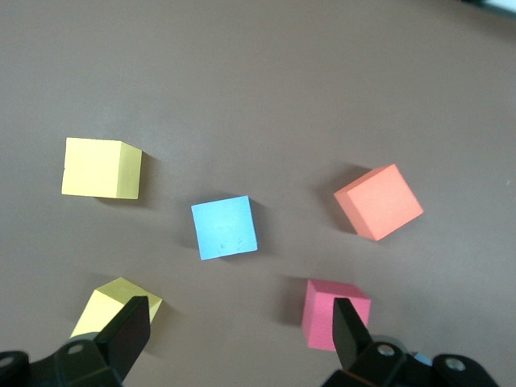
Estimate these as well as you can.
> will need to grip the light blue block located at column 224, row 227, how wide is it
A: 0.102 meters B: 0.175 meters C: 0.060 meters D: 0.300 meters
C: 0.060 meters
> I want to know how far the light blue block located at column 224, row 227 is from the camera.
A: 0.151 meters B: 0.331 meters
B: 0.331 meters
